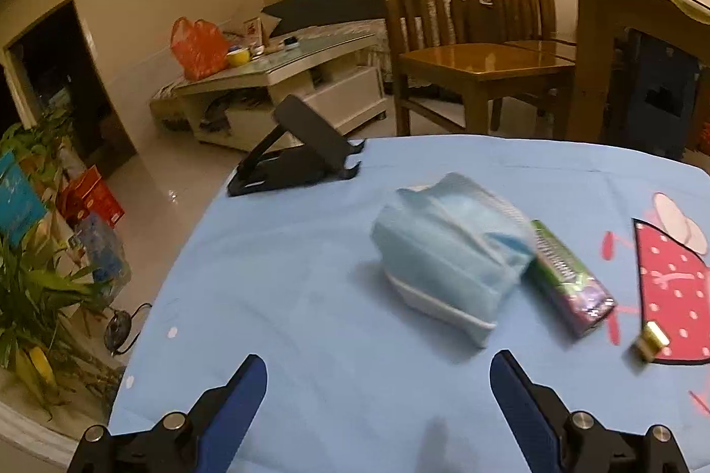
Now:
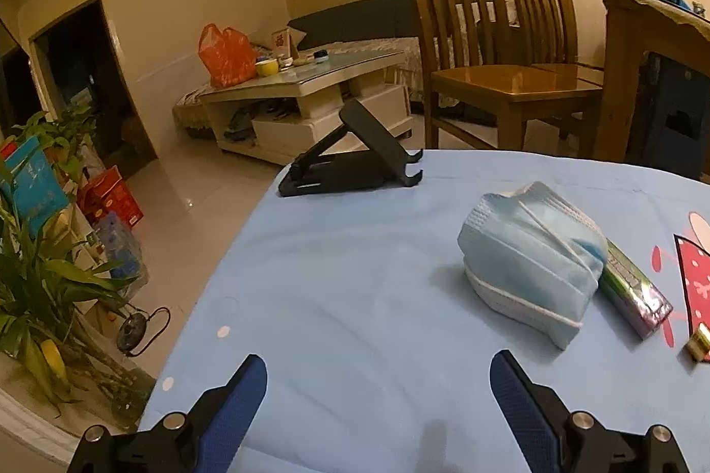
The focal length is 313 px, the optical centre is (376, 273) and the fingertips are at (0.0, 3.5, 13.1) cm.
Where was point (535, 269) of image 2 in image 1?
[442, 267]
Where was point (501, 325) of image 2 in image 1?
[418, 324]
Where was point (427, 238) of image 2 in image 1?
[352, 234]
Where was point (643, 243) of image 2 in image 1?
[593, 229]
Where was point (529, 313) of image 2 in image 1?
[442, 311]
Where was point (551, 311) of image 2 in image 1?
[460, 310]
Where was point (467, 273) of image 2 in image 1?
[384, 270]
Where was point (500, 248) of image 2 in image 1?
[409, 246]
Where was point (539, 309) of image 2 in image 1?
[449, 308]
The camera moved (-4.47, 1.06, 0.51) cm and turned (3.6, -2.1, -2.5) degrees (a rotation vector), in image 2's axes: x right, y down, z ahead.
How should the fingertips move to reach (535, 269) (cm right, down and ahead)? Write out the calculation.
Same point in image 1: (442, 267)
Lens distortion: too large to triangulate
Depth by eye: about 15.1 cm
Right of the camera: about 8.4 cm
Down from the camera: about -0.2 cm
From the fingertips = (right, down, depth) - fingertips = (8.4, -0.2, 15.1) - (0.0, 3.5, 13.1) = (8.4, -3.7, 2.0) cm
Would closing now pinch that exact spot? no
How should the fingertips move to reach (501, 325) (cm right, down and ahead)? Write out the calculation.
Same point in image 1: (418, 324)
Lens distortion: too large to triangulate
Depth by eye: about 17.1 cm
Right of the camera: about 7.3 cm
Down from the camera: about 3.1 cm
From the fingertips = (right, down, depth) - fingertips = (7.3, 3.1, 17.1) - (0.0, 3.5, 13.1) = (7.3, -0.4, 4.0) cm
Would closing now pinch that exact spot? no
